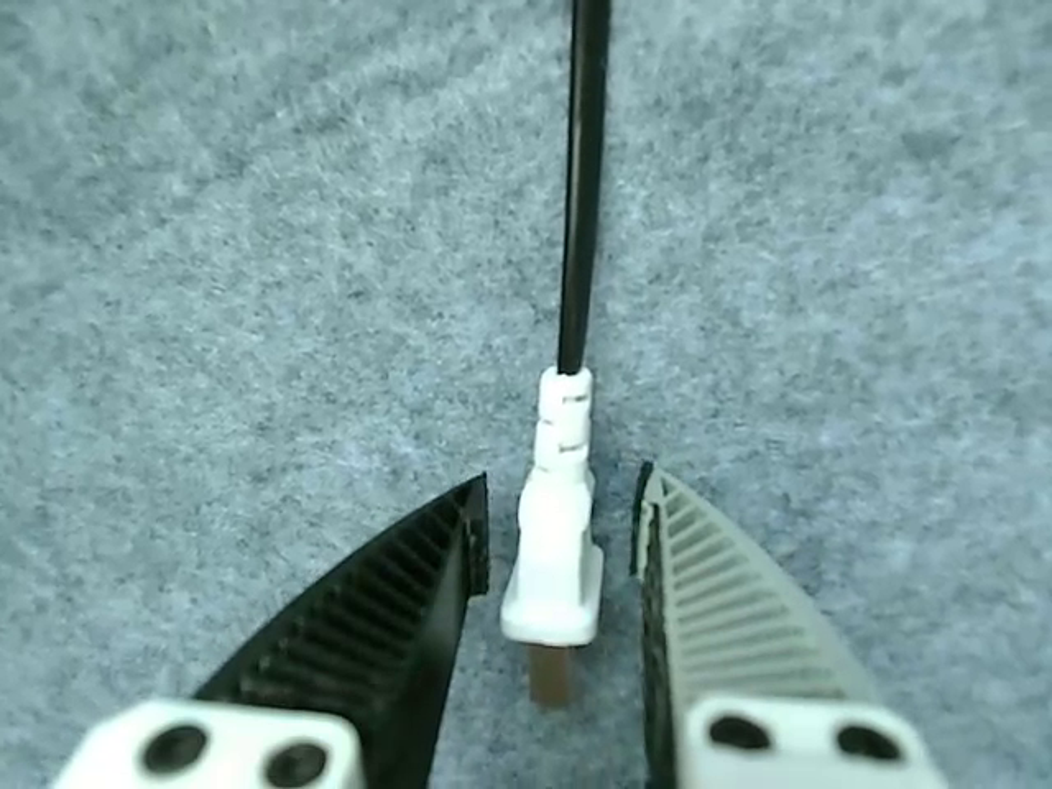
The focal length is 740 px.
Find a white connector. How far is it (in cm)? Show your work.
Position in the image: (549, 607)
Edges: (546, 645), (573, 375)
Apparent span = √((573 - 546)² + (645 - 375)²) = 271 px
Actual span ≈ 5.1 cm
Distance from the camera = focal length · actual span / apparent span = 740 · 5.1 / 271 = 13.9 cm
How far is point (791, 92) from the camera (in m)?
0.14
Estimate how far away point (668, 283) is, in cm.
14.8
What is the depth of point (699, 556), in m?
0.11
